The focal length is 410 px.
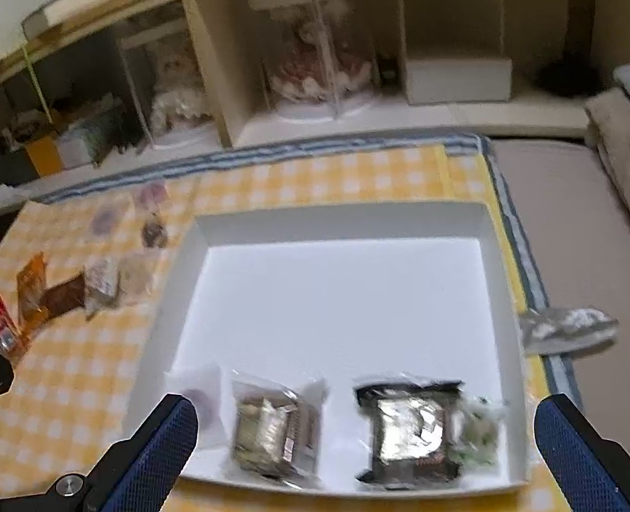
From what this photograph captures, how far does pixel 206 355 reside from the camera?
35.8 cm

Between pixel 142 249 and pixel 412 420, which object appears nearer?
pixel 412 420

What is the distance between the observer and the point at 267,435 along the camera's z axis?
26.7cm

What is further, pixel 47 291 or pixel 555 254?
pixel 47 291

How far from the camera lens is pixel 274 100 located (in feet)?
2.064

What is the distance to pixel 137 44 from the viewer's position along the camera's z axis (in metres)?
0.525

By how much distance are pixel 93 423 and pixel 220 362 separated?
0.147 meters

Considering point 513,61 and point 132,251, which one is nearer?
point 132,251

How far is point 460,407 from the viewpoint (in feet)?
0.869

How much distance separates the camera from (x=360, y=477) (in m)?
0.249

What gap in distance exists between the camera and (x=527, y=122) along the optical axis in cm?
51.3

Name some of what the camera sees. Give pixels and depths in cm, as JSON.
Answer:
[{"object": "shallow white cardboard tray", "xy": [346, 223], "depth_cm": 40.4}, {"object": "small green-and-white wrapped sweet", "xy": [478, 428], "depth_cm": 25.0}, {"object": "black-edged foil-wrapped cake", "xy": [411, 432], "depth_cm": 25.2}]

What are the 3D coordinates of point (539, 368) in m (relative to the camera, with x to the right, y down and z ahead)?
(0.184, 0.093, 0.291)

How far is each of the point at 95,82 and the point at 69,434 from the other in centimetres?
76.4

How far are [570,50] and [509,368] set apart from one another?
2.245 ft

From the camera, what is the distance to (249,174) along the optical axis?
0.512m

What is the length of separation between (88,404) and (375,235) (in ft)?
1.112

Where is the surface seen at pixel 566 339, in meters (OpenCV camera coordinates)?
(0.218, 0.072, 0.302)
